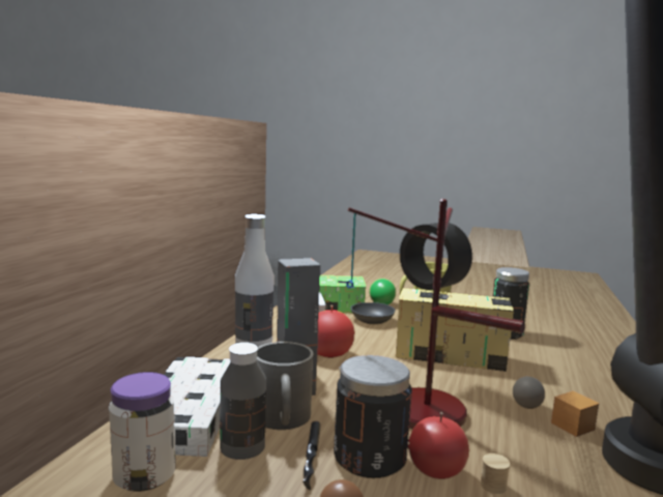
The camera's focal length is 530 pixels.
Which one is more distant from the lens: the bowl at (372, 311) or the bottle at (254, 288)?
bowl
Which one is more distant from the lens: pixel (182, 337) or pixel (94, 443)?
pixel (182, 337)
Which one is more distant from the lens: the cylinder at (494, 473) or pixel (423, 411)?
pixel (423, 411)
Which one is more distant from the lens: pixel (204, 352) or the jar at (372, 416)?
pixel (204, 352)
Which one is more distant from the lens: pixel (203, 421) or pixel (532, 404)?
pixel (532, 404)
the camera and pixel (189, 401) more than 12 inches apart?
Yes.
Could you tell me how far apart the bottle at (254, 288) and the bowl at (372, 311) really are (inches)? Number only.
14
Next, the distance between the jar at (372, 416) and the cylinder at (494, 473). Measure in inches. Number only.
5
